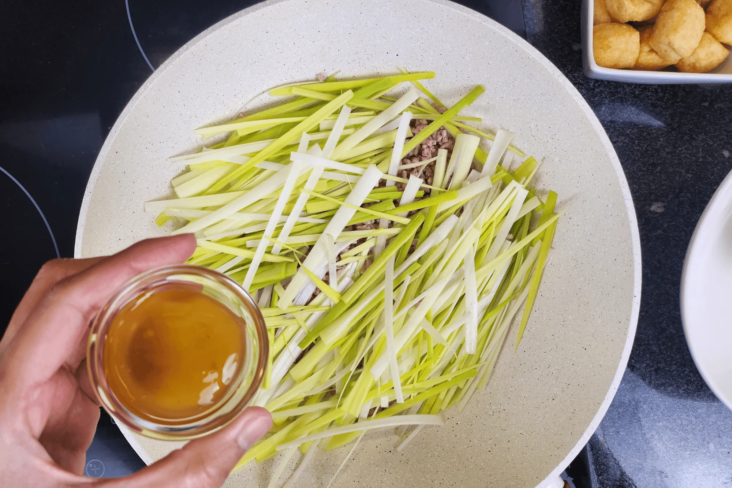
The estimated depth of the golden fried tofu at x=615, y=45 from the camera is 12.0 inches.
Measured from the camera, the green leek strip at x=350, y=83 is 12.2 inches away.
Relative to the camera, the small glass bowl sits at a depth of 10.0 inches.
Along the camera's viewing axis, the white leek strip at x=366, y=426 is 12.1 inches out.
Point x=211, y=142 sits 12.7 inches from the camera.
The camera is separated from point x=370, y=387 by 12.5 inches.
